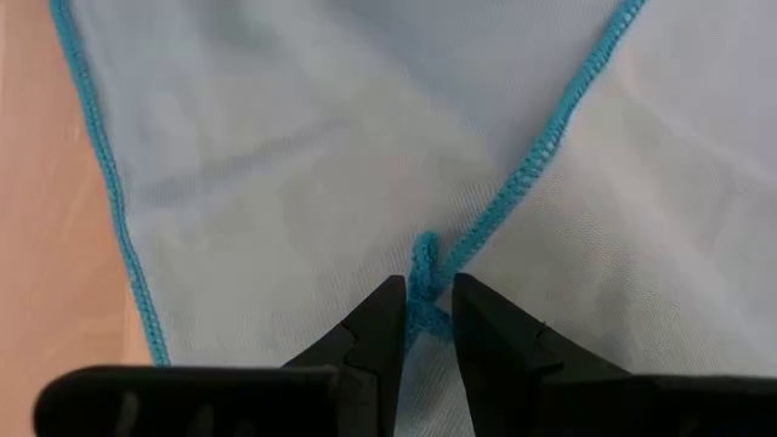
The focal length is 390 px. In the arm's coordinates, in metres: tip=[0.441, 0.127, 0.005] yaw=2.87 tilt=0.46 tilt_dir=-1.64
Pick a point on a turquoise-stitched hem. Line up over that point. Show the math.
Turquoise-stitched hem: pixel (90, 117)
Where the gripper would land: (428, 288)
Gap right in the image: about -0.116 m
Gap up in the image: about 0.058 m
Image right, in the arm's axes = (cos(yaw), sin(yaw)) = (cos(2.87), sin(2.87)) = (-0.963, 0.268)
Image up, in the arm's axes = (-sin(yaw), cos(yaw)) = (-0.268, -0.963)
Move = gap right * image right + gap up * image up = -0.116 * (-0.963, 0.268) + 0.058 * (-0.268, -0.963) = (0.096, -0.087) m
Target = tip + move = (0.441, 0.127) + (0.096, -0.087) = (0.537, 0.040) m
Length of the move = sqrt(0.096^2 + (-0.087)^2) = 0.130 m
Lined up before the move (within 0.02 m)? 0.130 >= 0.02, so no
